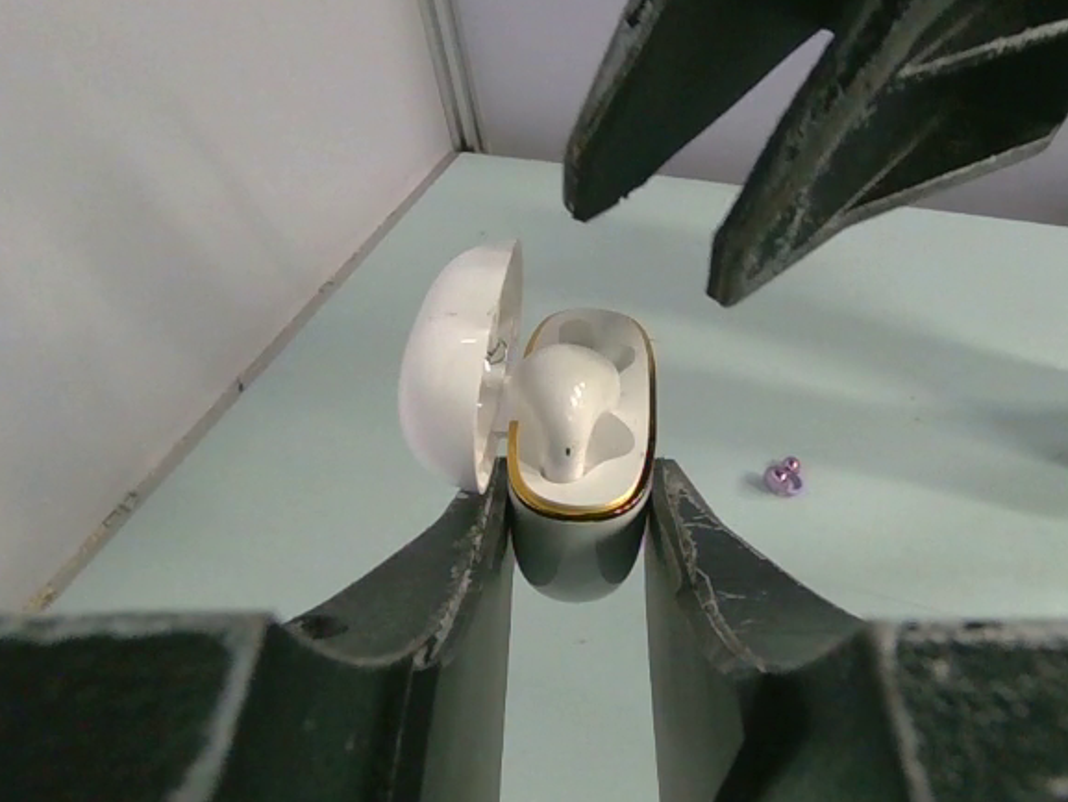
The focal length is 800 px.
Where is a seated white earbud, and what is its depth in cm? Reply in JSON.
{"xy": [565, 386], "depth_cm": 12.0}
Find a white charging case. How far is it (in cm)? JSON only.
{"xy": [576, 519], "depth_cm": 11.5}
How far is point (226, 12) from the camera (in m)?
0.620
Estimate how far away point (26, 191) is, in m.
0.505
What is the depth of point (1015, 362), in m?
0.614
